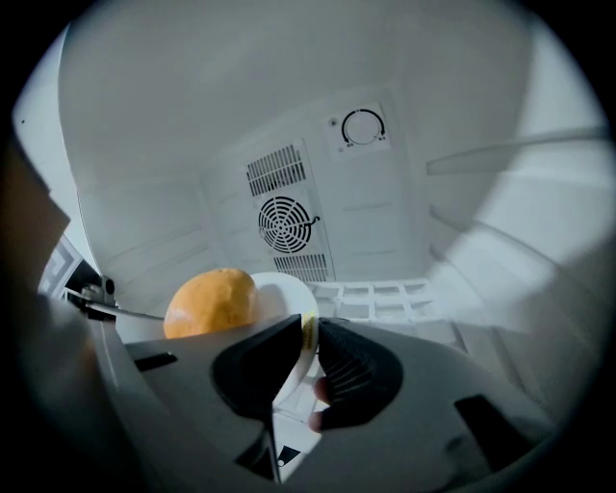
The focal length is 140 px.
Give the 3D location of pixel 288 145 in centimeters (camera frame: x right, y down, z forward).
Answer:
(-2.4, -11.9, 15.7)

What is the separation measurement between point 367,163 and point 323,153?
0.049m

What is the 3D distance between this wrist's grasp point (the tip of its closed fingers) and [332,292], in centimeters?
7.5

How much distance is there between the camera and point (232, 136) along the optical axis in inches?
6.18

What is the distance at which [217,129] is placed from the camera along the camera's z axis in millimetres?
130

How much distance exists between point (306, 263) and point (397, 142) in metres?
0.190

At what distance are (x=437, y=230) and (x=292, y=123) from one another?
195 millimetres

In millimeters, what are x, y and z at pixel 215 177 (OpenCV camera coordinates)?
(-159, -111, 210)

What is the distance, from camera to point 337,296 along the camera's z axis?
0.163 m

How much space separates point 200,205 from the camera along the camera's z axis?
234 millimetres

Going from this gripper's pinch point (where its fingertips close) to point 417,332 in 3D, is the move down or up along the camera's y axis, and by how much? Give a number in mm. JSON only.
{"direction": "down", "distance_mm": 20}

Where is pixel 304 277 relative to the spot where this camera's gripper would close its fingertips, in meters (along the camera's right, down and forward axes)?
(0.001, 0.003, 0.121)

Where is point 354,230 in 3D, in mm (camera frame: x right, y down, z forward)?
(57, -15, 171)

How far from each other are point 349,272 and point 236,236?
0.657 feet

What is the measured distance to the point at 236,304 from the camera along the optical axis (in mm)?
110

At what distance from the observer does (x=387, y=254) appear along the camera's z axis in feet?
0.550

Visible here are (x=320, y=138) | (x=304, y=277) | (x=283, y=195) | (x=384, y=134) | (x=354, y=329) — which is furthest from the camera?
(x=304, y=277)

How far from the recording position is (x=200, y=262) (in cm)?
23.1

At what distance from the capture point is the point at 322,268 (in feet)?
0.686

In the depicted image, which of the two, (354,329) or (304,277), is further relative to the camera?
(304,277)

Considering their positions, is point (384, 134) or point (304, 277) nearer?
point (384, 134)

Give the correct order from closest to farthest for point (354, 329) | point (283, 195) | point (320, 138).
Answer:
point (354, 329)
point (320, 138)
point (283, 195)

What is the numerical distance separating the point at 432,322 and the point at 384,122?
195 mm

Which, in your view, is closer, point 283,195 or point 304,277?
point 283,195

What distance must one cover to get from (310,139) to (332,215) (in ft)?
0.309

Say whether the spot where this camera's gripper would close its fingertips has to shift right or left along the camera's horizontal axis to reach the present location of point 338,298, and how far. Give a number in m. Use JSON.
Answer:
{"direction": "right", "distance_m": 0.042}

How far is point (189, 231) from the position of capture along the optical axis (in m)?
0.215
